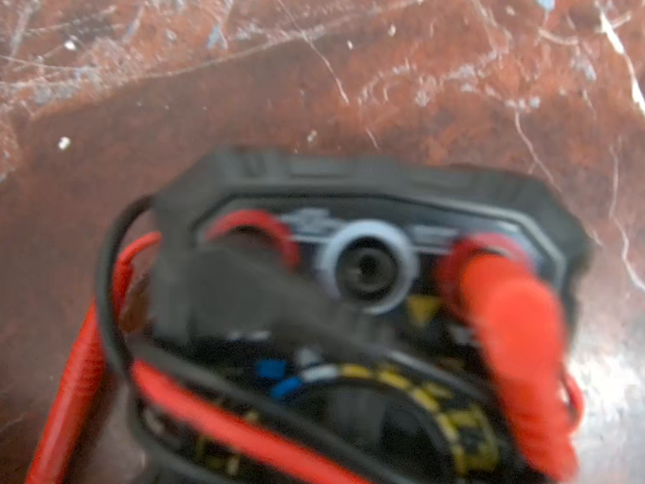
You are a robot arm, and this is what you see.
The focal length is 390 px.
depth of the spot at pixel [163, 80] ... 11.0 centimetres
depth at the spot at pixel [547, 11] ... 10.2 centimetres
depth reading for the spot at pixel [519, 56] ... 10.2 centimetres
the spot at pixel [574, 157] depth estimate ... 10.1 centimetres
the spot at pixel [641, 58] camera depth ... 10.0 centimetres
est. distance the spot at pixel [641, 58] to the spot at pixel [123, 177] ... 14.1 centimetres
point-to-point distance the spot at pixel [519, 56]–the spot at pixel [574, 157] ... 2.9 centimetres
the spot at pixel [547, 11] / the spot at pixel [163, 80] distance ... 10.4 centimetres
